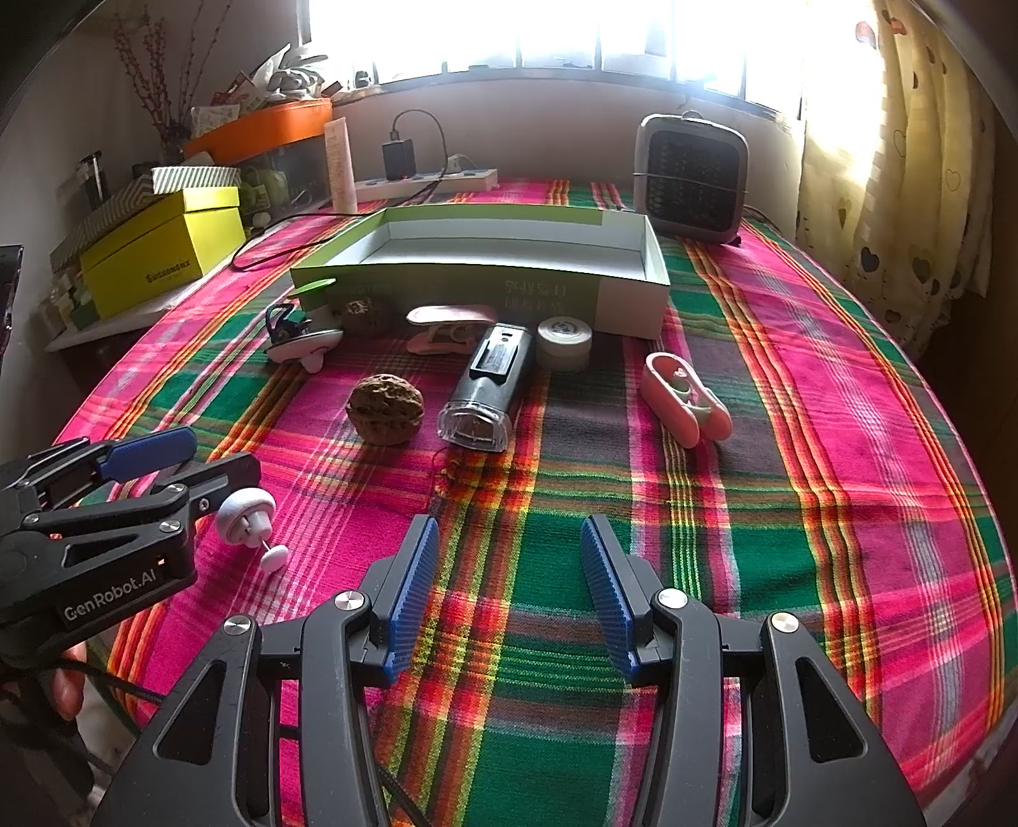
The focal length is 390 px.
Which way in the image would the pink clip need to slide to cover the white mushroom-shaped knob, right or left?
Left
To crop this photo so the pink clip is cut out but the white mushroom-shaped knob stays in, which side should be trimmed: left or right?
Right
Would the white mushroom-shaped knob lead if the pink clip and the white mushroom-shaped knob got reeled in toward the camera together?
Yes
